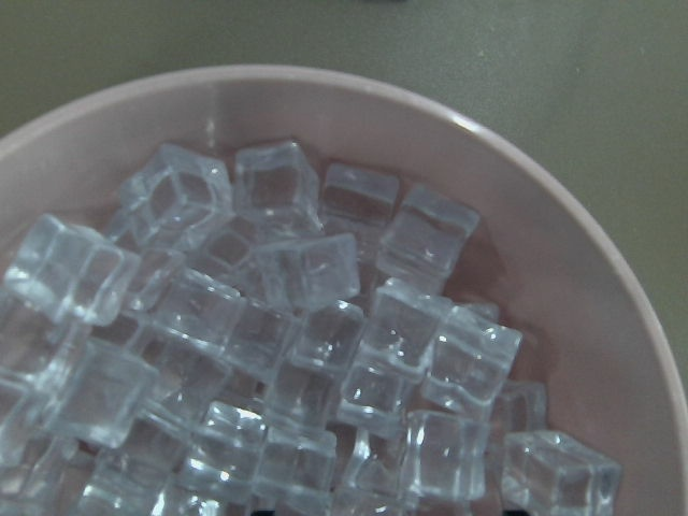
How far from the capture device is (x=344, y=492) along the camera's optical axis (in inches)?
6.23

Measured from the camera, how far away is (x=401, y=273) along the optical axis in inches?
5.79

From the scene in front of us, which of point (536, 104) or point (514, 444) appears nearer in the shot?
point (514, 444)

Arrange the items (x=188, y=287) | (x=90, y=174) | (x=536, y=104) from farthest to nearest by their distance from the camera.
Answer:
(x=536, y=104)
(x=188, y=287)
(x=90, y=174)

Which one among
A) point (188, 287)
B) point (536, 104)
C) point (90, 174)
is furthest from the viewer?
point (536, 104)

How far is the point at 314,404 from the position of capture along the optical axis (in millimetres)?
158

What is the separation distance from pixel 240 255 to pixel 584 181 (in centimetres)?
16.4

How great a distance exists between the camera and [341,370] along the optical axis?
0.156m

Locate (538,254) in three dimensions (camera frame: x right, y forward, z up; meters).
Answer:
(0.052, 0.135, 0.001)

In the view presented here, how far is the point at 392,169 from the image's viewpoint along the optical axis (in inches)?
5.42

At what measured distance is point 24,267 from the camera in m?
0.130

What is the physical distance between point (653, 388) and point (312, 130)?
0.107 metres

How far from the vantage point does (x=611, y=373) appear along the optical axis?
0.133 m

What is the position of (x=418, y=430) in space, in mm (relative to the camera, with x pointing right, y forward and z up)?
(22, 151, -53)

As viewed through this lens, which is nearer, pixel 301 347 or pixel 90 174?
pixel 90 174

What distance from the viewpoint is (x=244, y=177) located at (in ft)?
0.456

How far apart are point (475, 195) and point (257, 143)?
6.0 cm

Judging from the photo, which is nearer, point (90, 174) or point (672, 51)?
point (90, 174)

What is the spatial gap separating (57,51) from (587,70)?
0.233 m

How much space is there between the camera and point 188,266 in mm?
147

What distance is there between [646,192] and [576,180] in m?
0.035

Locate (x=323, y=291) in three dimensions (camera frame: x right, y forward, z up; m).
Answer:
(-0.007, 0.151, -0.011)

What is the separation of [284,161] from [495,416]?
4.04 inches
